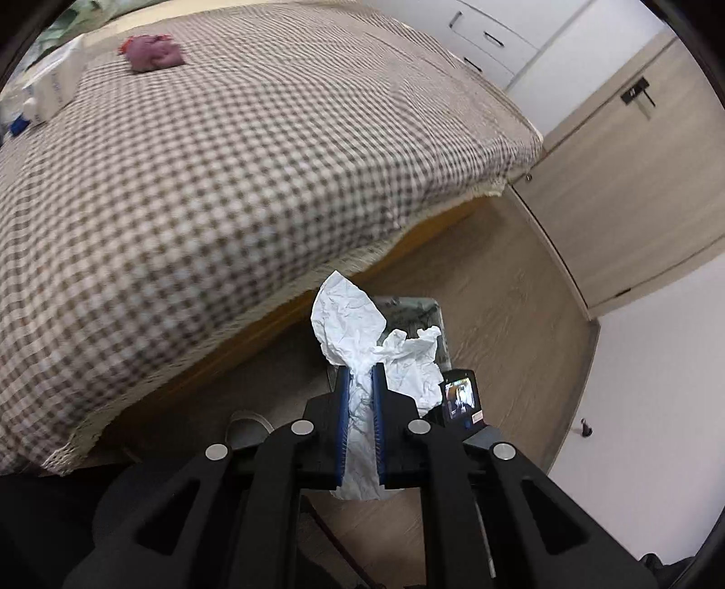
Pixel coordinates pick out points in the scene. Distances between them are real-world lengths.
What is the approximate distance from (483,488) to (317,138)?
0.866 ft

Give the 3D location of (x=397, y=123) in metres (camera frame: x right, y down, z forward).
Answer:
(0.045, -0.212, 0.276)

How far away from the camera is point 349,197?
22.3 centimetres

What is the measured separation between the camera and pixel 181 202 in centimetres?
15.1

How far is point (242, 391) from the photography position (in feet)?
1.727

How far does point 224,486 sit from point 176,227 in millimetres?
158

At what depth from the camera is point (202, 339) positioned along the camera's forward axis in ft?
0.684

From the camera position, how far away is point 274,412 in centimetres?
53.6

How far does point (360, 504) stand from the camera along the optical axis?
516 mm

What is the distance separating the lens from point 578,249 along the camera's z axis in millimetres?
1082

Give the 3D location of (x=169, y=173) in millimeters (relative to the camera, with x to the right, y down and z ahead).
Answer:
(-138, -95, 152)

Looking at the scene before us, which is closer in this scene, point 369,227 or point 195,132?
point 195,132

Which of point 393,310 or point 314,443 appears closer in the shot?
point 314,443

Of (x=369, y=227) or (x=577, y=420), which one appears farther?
(x=577, y=420)

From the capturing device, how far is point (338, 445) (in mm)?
74

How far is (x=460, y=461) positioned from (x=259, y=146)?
237mm

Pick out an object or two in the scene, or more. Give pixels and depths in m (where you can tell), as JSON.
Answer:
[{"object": "crumpled white paper", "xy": [351, 317], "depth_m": 0.145}, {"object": "white pack", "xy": [55, 86]}, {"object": "door", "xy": [635, 159]}, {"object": "lined trash bin", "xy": [424, 311], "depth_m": 0.539}, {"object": "checkered bed cover", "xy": [204, 159], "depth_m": 0.167}]

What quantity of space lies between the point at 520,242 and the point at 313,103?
3.872 feet
